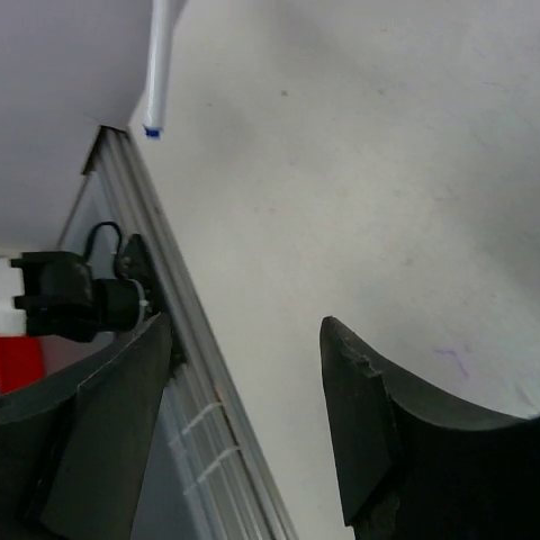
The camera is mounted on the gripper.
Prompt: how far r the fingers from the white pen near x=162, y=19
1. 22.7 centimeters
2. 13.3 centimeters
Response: 2

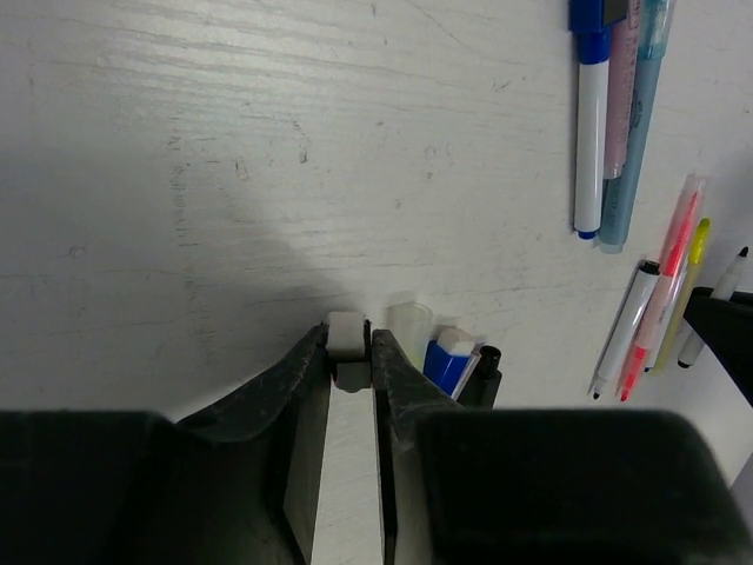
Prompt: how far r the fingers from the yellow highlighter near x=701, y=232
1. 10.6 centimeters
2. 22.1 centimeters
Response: 2

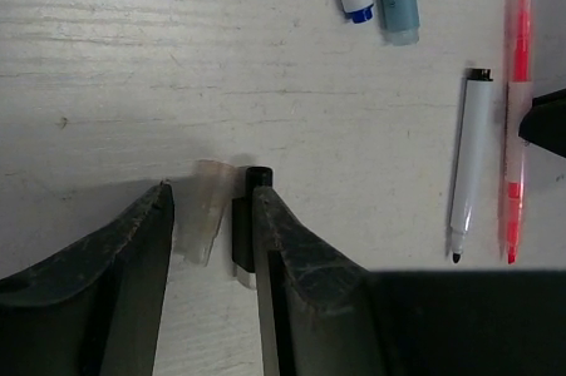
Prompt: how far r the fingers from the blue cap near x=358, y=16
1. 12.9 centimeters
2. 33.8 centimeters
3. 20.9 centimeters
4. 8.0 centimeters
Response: 4

